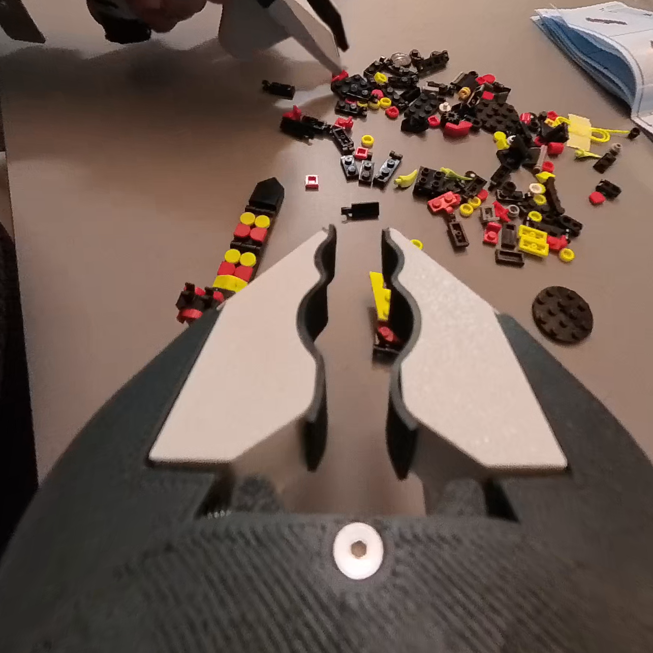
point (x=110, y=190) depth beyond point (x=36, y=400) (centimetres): 4.0
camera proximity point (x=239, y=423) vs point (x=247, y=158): point (x=239, y=423)
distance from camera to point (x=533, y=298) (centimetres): 21.5
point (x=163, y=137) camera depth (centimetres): 24.9
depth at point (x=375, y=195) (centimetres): 23.8
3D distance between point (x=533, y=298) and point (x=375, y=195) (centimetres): 10.8
